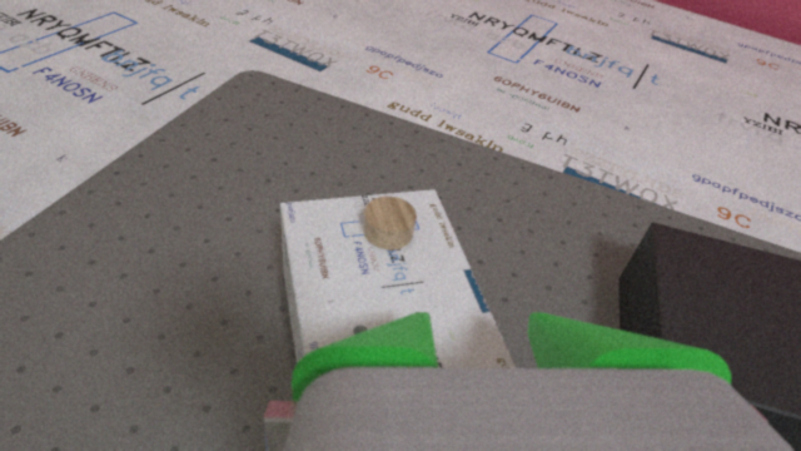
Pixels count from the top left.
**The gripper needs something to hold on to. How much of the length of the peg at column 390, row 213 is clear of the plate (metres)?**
0.01 metres

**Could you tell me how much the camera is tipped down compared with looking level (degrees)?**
44°

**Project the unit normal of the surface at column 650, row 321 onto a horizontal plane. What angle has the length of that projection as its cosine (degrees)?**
0°

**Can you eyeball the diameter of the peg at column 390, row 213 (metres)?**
0.02 metres

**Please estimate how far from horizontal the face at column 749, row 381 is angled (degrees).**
0°

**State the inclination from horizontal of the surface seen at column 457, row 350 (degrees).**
0°

